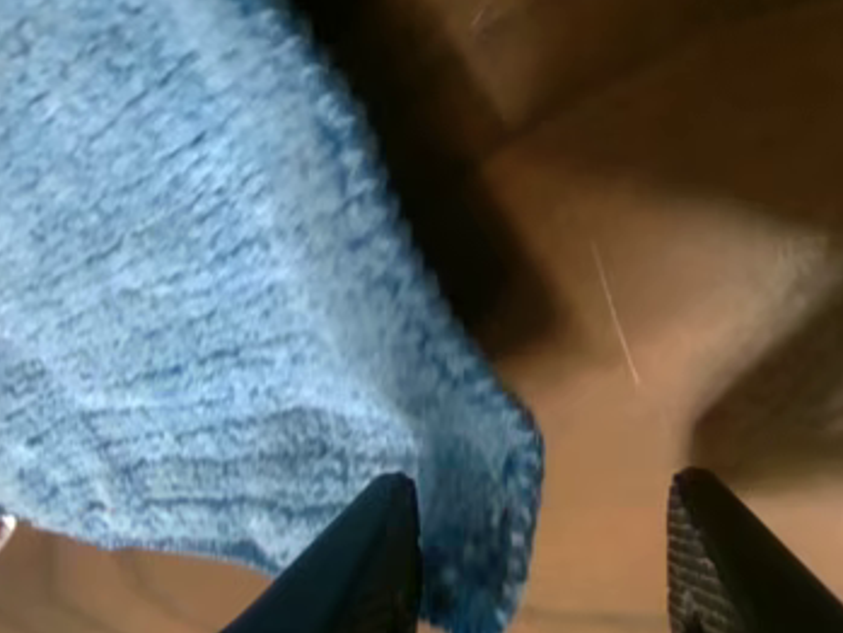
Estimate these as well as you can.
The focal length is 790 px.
the blue cloth @ (109, 315) offset from gripper (L/R): 79 millimeters left
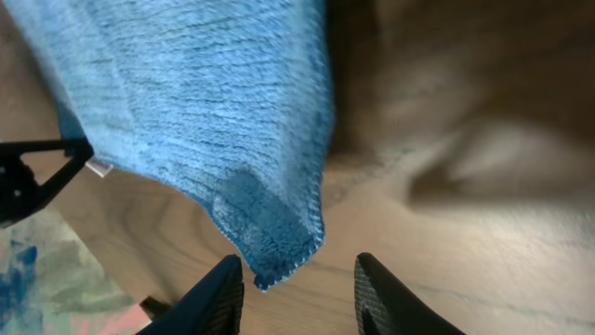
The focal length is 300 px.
the blue cloth @ (189, 80) offset from gripper (L/R): 48 millimeters left
